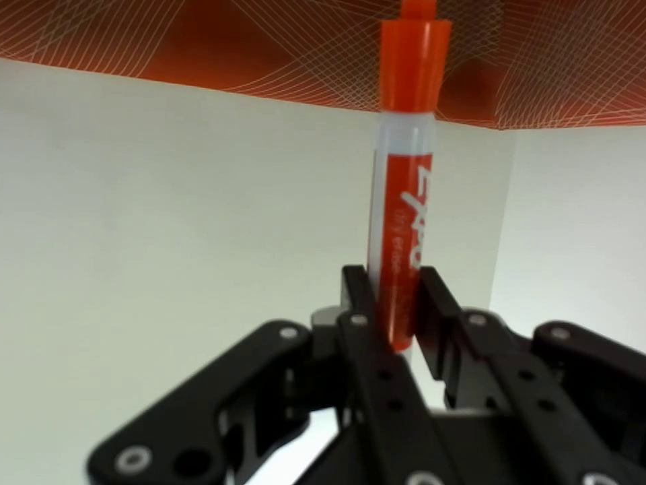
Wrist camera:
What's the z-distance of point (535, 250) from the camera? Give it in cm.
136.2 centimeters
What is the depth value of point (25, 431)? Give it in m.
1.112 meters
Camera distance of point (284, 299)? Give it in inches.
50.5 inches
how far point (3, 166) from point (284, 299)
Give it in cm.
69.8 centimeters
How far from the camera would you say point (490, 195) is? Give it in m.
1.425 meters
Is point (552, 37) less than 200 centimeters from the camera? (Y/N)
Y
